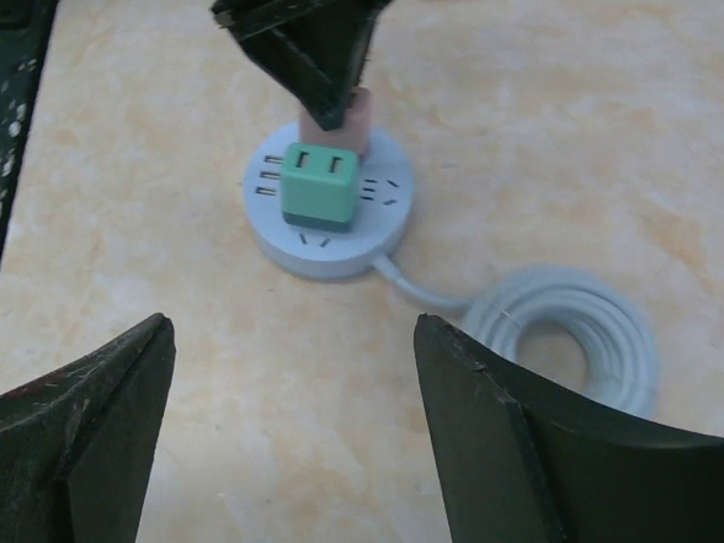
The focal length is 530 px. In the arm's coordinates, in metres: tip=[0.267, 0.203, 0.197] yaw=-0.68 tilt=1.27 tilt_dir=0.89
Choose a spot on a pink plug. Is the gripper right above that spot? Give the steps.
Pink plug: at (347, 138)
Going straight down, the gripper lands at: (306, 409)
Gap right in the image ~ 0.025 m
Gap up in the image ~ 0.145 m
Image right, in the arm's axes = (cos(yaw), sin(yaw)) = (cos(-0.68), sin(-0.68)) = (0.778, -0.629)
Image up, in the arm's axes = (-sin(yaw), cos(yaw)) = (0.629, 0.778)
Move = gap right * image right + gap up * image up = 0.025 * (0.778, -0.629) + 0.145 * (0.629, 0.778) = (0.111, 0.097) m
Goal = tip + move = (0.267, 0.203) + (0.111, 0.097) = (0.378, 0.300) m
Length of the move = sqrt(0.111**2 + 0.097**2) = 0.147 m
Lined up (within 0.02 m)? 0.147 >= 0.02, so no
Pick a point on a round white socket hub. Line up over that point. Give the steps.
Round white socket hub: at (319, 255)
Going straight down, the gripper lands at: (306, 409)
Gap right in the image ~ 0.008 m
Gap up in the image ~ 0.084 m
Image right, in the arm's axes = (cos(yaw), sin(yaw)) = (cos(-0.68), sin(-0.68)) = (0.778, -0.629)
Image up, in the arm's axes = (-sin(yaw), cos(yaw)) = (0.629, 0.778)
Move = gap right * image right + gap up * image up = 0.008 * (0.778, -0.629) + 0.084 * (0.629, 0.778) = (0.059, 0.060) m
Goal = tip + move = (0.267, 0.203) + (0.059, 0.060) = (0.326, 0.263) m
Length of the move = sqrt(0.059**2 + 0.060**2) = 0.084 m
Lined up before moving (within 0.02 m)? 0.084 >= 0.02, so no
